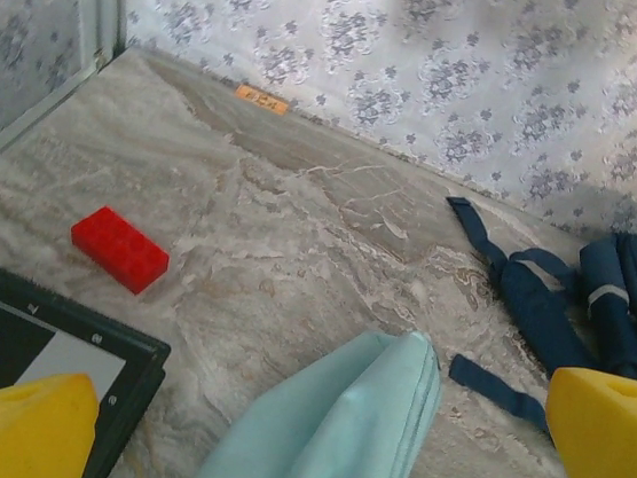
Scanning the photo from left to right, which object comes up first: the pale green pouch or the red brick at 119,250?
the red brick

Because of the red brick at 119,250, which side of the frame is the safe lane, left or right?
right

